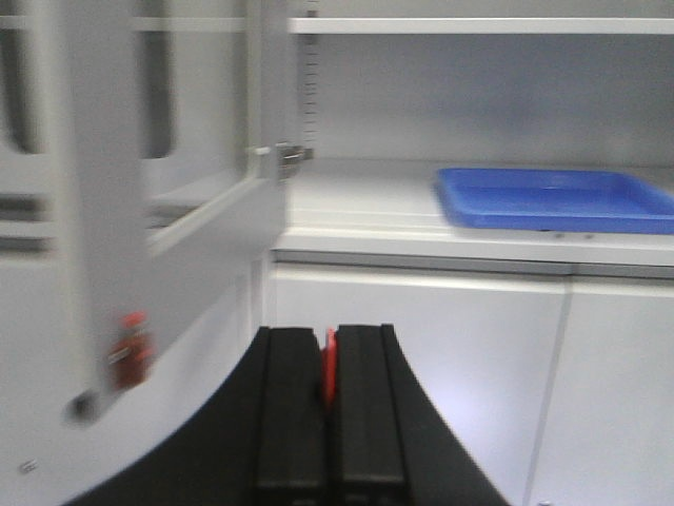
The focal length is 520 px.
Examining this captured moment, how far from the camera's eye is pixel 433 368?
0.787 meters

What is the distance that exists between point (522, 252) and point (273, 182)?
355mm

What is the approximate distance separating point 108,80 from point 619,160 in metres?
1.063

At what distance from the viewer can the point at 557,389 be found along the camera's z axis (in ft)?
2.550

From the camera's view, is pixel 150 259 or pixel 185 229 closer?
pixel 150 259

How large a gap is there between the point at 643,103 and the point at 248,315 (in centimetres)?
88.4

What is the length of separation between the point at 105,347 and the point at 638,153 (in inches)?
43.31

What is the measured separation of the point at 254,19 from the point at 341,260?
13.59 inches

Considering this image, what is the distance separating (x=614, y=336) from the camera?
73.9 cm

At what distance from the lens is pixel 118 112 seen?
0.354m

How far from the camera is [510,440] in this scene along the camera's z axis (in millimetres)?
816

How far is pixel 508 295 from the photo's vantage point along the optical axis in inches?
28.98

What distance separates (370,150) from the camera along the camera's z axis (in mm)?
1140

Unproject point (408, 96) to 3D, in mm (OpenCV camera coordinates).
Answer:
(174, -282, 1092)

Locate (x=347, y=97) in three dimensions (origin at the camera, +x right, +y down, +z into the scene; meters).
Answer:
(0.046, -0.284, 1.107)

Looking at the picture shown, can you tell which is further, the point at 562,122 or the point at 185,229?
the point at 562,122

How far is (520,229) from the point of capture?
0.735 meters

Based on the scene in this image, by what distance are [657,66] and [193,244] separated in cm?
99.7

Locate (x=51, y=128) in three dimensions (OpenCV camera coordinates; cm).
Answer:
(-16.0, -6.0, 30.4)

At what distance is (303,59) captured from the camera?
3.498 ft

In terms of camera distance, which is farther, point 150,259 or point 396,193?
point 396,193

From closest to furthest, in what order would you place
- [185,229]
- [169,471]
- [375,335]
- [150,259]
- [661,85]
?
[169,471], [375,335], [150,259], [185,229], [661,85]

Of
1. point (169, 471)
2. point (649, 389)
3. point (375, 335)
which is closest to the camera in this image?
point (169, 471)
